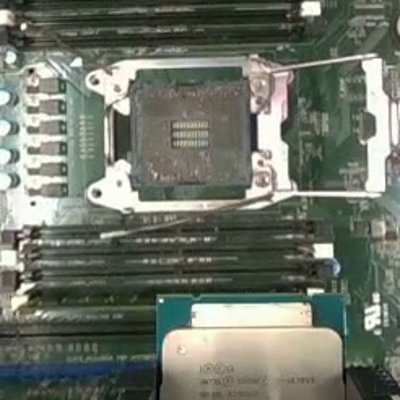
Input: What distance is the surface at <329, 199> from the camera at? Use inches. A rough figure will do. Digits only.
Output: 13
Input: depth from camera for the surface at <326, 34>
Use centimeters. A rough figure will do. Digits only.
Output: 32
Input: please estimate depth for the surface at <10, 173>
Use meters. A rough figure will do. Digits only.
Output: 0.32
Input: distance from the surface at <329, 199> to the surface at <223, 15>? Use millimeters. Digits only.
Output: 106
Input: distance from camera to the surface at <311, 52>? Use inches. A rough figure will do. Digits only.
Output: 12
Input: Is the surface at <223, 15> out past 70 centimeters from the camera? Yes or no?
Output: No.
